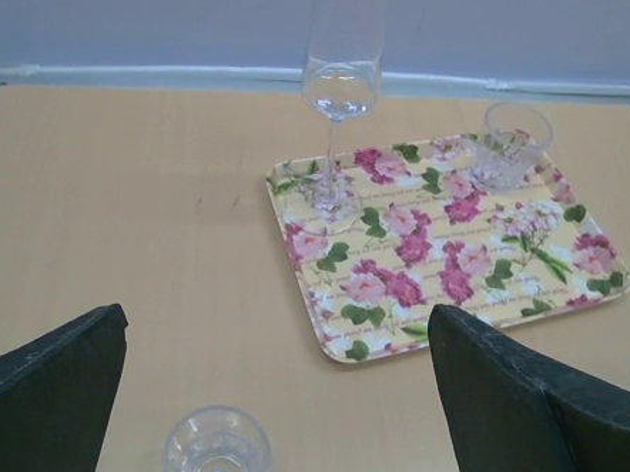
Input: Report the distance the floral tray at column 520, row 254 lies ahead of the fingertips along the gripper's heading.
Output: The along-axis distance from the fingertips to the floral tray at column 520, row 254 works out to 0.242 metres.
Input: Camera view: the floral tray at column 520, row 254 left or right of the gripper?
Output: Relative to the end effector, the floral tray at column 520, row 254 falls on the right.
